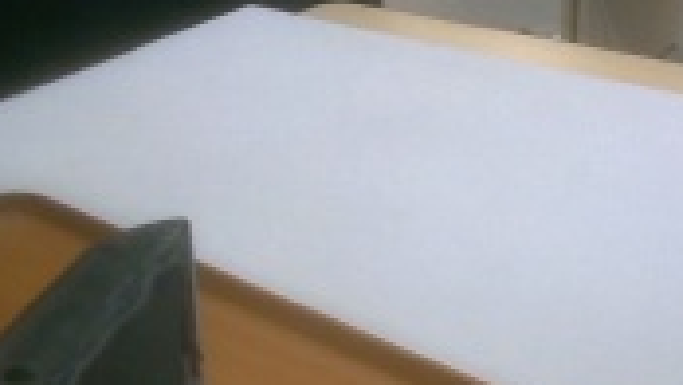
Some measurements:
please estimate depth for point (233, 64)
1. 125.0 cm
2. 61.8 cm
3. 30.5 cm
2
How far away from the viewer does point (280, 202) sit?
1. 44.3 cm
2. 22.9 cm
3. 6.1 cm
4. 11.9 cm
1
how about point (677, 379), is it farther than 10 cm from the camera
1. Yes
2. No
1
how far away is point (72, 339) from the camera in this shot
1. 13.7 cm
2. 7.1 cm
2
